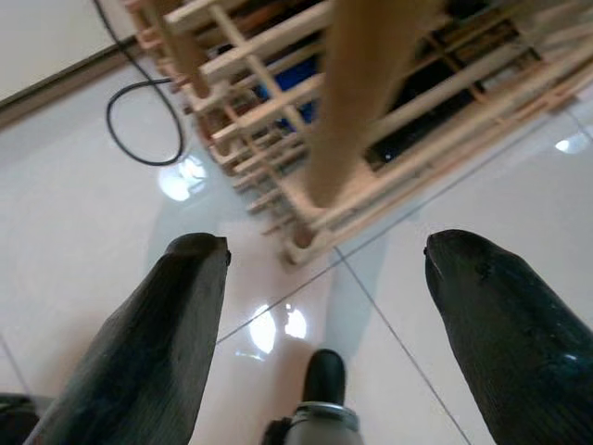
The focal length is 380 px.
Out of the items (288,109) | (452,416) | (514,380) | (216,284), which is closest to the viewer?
(514,380)

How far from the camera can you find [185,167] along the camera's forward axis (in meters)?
0.728

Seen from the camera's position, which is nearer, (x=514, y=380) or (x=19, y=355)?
(x=514, y=380)

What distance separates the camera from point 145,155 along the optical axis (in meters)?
0.730

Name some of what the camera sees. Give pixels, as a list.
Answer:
- wooden wine rack (324, 120)

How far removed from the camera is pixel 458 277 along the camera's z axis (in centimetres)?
8.3

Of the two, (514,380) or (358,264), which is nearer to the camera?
(514,380)

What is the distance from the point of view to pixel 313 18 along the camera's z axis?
0.759 ft

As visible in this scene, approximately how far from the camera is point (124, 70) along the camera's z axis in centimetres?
75.9

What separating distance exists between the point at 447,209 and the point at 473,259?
0.696 metres

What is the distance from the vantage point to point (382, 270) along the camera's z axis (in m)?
0.697

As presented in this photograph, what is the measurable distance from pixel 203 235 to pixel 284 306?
60.6 centimetres

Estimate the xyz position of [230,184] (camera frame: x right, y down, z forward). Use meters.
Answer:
(-0.126, -0.078, 0.724)

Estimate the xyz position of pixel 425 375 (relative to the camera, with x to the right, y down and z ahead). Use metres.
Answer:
(0.233, 0.270, 0.659)

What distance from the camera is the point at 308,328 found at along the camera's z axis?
676 mm

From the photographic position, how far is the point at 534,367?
0.197 ft

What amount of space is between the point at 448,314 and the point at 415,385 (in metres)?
0.649

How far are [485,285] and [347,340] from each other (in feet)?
2.084
